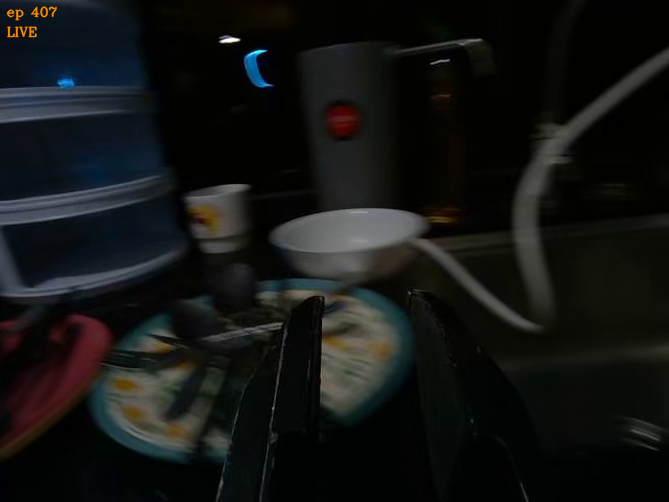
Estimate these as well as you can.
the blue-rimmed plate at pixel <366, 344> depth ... 29.5 cm.
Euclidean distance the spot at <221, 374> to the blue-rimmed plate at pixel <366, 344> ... 9.9 cm.
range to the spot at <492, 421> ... 6.7 cm.
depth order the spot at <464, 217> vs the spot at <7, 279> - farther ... The spot at <464, 217>.
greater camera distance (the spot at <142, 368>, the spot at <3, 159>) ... The spot at <3, 159>.
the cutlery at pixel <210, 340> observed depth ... 30.8 cm.
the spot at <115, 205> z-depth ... 46.8 cm.
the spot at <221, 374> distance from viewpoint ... 27.1 cm.
